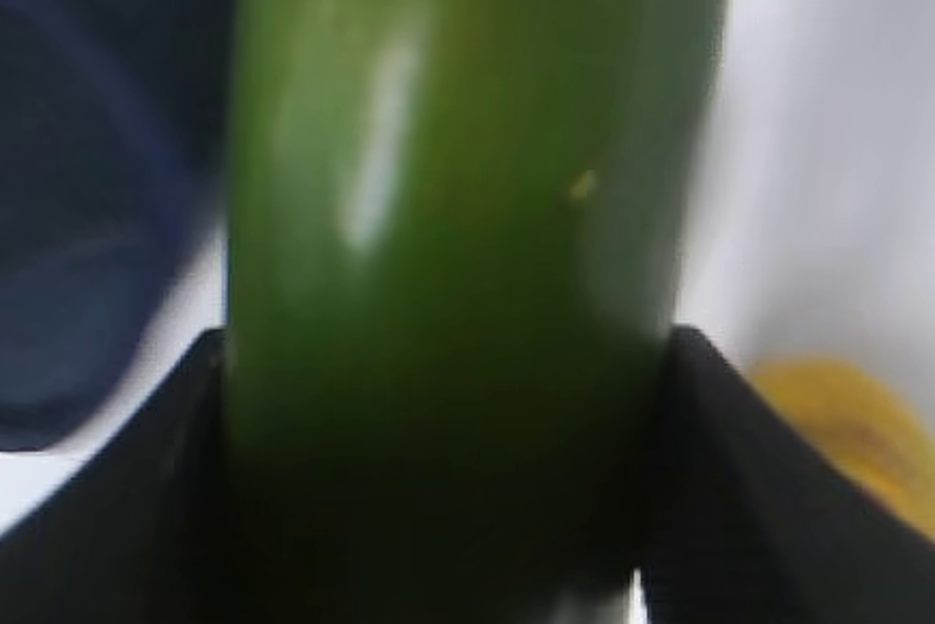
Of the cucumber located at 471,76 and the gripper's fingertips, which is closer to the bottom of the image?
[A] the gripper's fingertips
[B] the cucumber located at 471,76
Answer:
[A] the gripper's fingertips
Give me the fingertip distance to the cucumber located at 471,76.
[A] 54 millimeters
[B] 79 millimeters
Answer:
[A] 54 millimeters
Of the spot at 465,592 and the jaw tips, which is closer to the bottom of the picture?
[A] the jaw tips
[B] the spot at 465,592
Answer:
[B] the spot at 465,592
